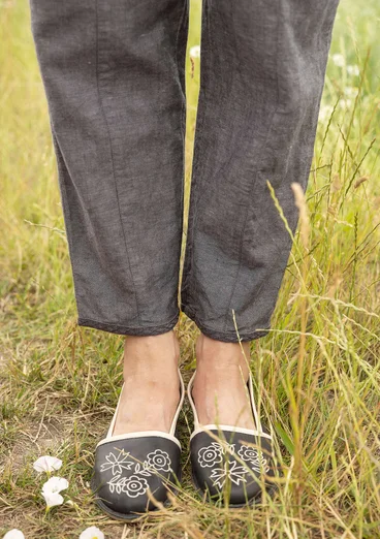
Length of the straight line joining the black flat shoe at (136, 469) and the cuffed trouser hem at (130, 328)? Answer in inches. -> 6.8 in.
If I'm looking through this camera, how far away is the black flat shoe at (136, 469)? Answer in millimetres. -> 1186 mm.
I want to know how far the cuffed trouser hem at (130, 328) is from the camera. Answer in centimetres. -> 124.7 cm.
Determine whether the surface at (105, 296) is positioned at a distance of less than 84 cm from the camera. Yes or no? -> No.
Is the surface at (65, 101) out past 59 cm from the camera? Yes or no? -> Yes.
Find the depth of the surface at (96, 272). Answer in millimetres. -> 1231 mm.
